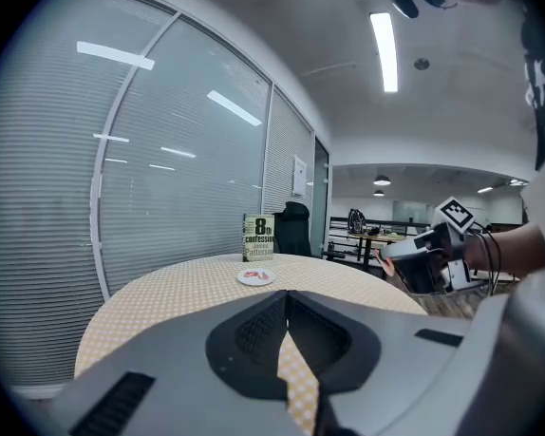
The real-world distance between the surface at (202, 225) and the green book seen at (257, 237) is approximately 36.5 cm.
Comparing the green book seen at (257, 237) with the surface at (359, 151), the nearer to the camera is the green book seen at (257, 237).
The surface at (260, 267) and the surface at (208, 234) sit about 42.4 cm from each other.
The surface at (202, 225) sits 84.1 cm from the camera.
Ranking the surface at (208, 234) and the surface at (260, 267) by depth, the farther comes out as the surface at (208, 234).
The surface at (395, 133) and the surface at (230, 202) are 328.6 cm apart.
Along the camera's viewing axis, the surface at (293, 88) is 153.8 cm out.
